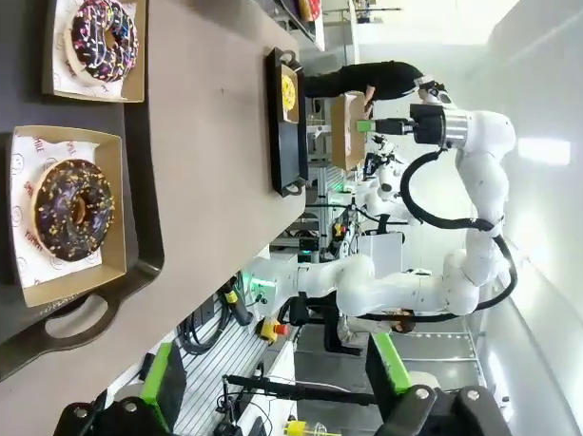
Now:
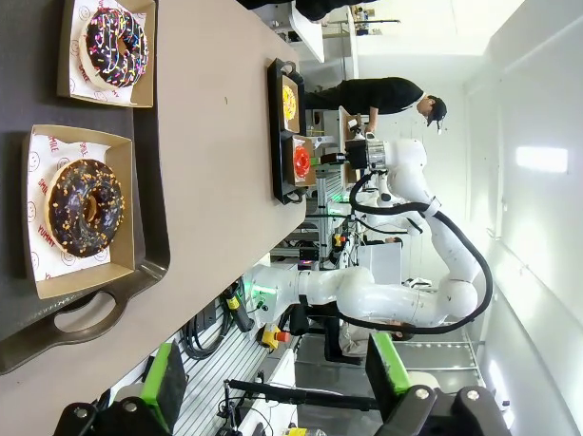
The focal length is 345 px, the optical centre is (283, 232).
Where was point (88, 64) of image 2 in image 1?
[74, 58]
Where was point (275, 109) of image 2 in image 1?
[274, 99]
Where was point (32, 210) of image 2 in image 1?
[18, 214]
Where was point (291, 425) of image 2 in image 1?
[290, 417]
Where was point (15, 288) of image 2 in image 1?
[4, 294]
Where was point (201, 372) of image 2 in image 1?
[199, 367]
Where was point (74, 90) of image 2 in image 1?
[60, 87]
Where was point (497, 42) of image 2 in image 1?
[500, 32]
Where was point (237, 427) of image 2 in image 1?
[236, 422]
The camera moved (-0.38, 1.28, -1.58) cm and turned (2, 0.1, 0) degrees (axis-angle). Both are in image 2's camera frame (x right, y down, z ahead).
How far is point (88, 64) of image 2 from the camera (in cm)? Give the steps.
In image 1: (74, 58)
Lens distortion: too large to triangulate
Depth ≈ 27.1 cm
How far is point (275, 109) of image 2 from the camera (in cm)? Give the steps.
In image 1: (274, 99)
Lens distortion: too large to triangulate
Depth ≈ 84.0 cm
